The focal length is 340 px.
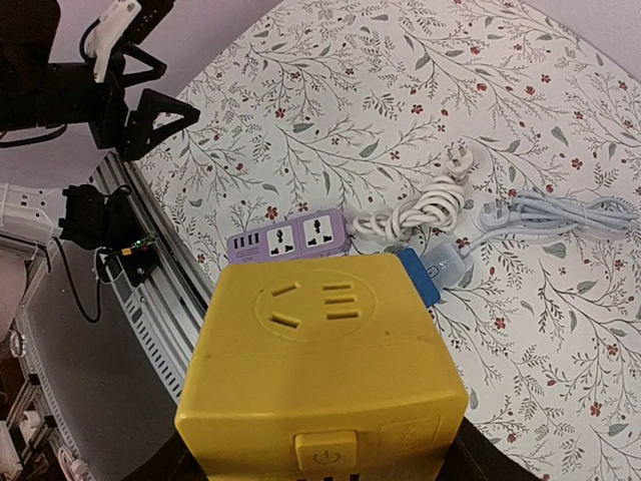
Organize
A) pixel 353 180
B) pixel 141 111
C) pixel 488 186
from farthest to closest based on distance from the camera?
pixel 353 180 > pixel 488 186 > pixel 141 111

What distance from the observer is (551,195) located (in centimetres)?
36.3

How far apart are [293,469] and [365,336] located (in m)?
0.035

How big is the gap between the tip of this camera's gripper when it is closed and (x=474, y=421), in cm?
33.9

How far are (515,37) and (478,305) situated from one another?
1.385ft

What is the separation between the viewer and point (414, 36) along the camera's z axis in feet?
1.547

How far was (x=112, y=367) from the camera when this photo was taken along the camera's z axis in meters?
0.494

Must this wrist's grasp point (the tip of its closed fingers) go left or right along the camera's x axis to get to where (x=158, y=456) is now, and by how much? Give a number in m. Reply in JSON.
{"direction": "left", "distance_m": 0.037}

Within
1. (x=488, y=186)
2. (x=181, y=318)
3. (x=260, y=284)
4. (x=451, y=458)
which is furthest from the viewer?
(x=181, y=318)

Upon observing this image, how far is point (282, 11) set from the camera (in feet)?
1.868

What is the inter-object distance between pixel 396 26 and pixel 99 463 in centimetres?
96.2

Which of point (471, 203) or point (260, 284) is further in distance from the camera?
point (471, 203)

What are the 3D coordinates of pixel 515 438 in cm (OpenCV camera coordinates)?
(22.9, 23.6, 31.2)

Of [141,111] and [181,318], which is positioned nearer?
[141,111]

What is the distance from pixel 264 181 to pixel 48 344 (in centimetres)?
62.0

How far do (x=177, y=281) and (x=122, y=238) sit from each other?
0.130 meters

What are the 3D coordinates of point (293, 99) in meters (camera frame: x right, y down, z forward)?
(-0.044, -0.217, 0.505)

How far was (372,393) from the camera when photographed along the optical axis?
61 mm

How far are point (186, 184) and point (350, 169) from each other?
271 millimetres

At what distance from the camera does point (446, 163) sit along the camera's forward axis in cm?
40.9

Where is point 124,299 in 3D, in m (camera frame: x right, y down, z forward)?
(-0.339, 0.104, 0.515)

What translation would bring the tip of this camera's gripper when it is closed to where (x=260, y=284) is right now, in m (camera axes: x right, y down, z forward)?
(-0.018, -0.040, 0.000)

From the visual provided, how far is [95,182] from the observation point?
617 millimetres

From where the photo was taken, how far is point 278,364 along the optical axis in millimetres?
67

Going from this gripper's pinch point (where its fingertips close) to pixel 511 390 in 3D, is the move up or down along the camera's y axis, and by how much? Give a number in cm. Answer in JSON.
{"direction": "down", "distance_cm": 12.4}

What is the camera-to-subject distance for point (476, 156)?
403 millimetres

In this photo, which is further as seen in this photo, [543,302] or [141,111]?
[543,302]
